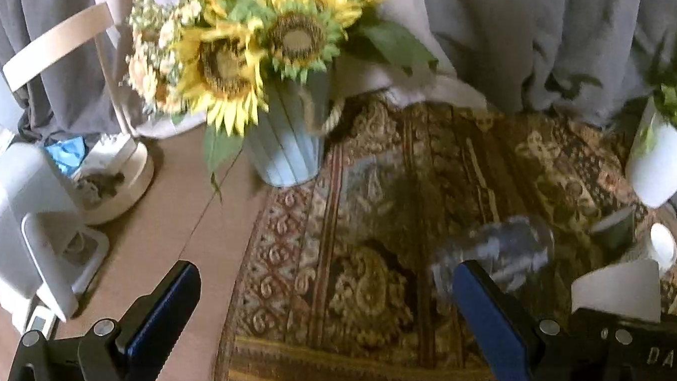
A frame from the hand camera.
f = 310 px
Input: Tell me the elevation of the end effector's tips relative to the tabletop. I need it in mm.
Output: 168
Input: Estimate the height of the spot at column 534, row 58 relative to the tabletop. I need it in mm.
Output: 140
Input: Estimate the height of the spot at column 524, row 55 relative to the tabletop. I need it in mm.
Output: 146
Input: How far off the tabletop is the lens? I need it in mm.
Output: 281
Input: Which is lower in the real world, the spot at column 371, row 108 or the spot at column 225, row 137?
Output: spot at column 371, row 108
